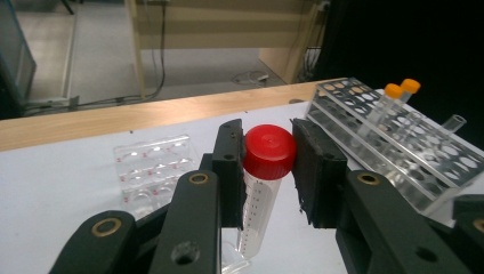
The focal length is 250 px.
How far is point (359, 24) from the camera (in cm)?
134.6
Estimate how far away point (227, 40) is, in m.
1.565
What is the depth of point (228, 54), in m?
2.425
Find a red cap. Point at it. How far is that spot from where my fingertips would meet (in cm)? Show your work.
Where the fingertips would meet: pixel (263, 141), depth ≈ 11.2 cm
Red cap: pixel (273, 153), depth ≈ 9.5 cm
Forward = object depth - fingertip depth = 9.5 - 11.2 = -1.7 cm
Right of the fingertips ≈ 0.2 cm
Down from the fingertips ≈ 0.4 cm
Total distance = √(forward² + right² + down²) = √((-1.7)² + 0.2² + 0.4²) = 1.8 cm
